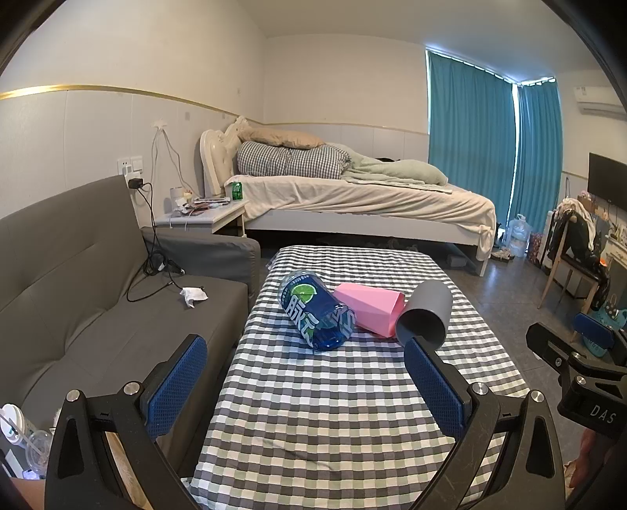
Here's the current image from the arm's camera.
> Is the separation between the surface at [354, 200] and the camera under 3 meters?
yes
> What's the depth of the surface at [134, 258] in this frame? Tell me briefly.
Maybe 0.80 meters.
> I'm trying to tell which is farther from the camera, the surface at [377, 106] or the surface at [121, 362]. Answer in a sentence.
I'd go with the surface at [377, 106].
> Determine the distance from the surface at [121, 362] to the surface at [424, 124]. Tell me briefly.
3.42 meters or so.
> Where along the depth axis is the surface at [441, 112], counting from the camera? Tell me briefly.
Around 2.23 meters.
